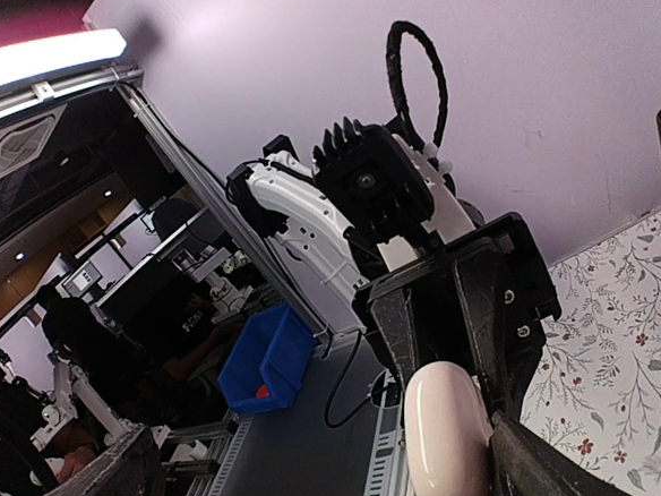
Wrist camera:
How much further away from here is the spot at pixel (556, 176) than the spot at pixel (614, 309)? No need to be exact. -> 0.15 m
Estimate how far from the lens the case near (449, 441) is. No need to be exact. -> 0.09 m
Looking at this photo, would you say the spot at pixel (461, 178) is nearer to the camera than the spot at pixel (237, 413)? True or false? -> true
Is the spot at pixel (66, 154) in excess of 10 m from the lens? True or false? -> false
